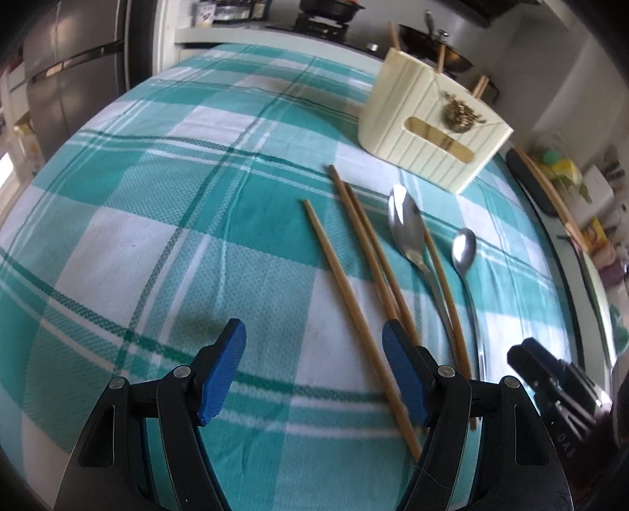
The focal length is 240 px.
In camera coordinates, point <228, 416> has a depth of 0.100 meters.
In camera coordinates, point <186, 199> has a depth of 0.160 meters.
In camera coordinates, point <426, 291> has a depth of 0.177 meters.
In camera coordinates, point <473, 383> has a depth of 0.067 meters.
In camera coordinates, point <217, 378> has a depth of 0.076 meters.
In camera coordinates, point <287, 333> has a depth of 0.133 meters.
